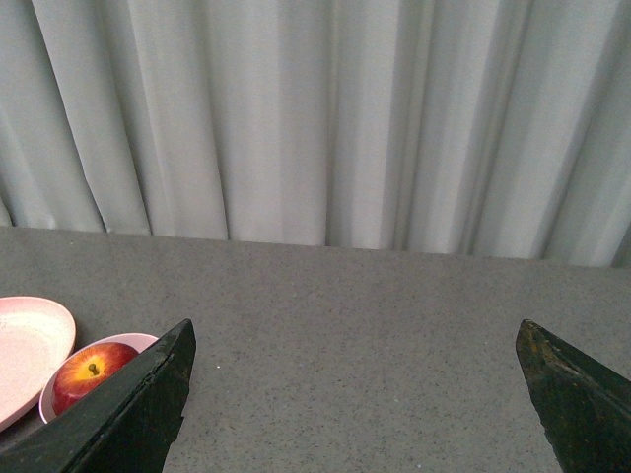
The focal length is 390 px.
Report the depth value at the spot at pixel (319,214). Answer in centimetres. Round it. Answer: From the lens, the spot at pixel (319,214) is about 68 centimetres away.
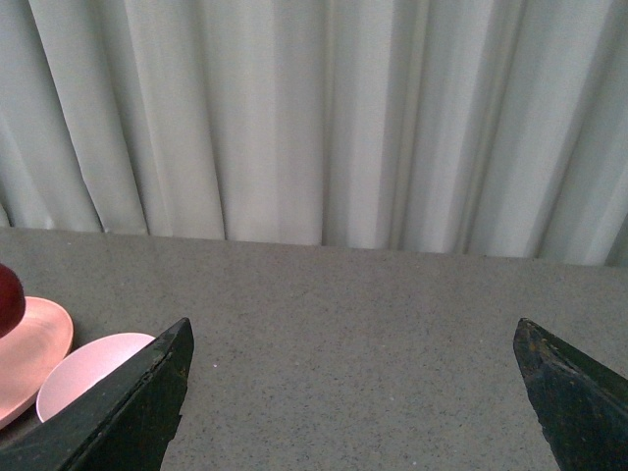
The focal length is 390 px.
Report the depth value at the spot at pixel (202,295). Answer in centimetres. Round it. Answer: From the lens, the spot at pixel (202,295) is about 58 centimetres away.
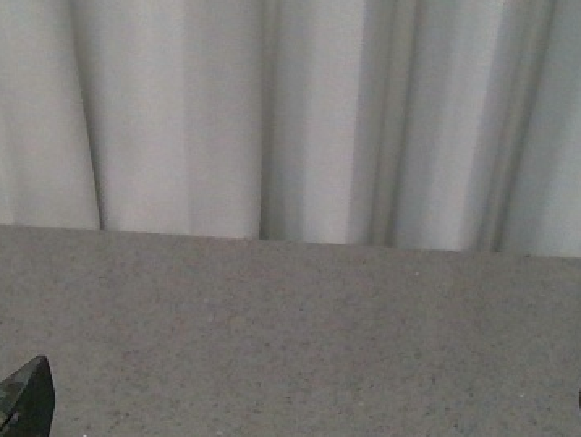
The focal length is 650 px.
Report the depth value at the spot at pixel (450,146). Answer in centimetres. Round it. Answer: From the lens, the spot at pixel (450,146) is about 66 centimetres away.
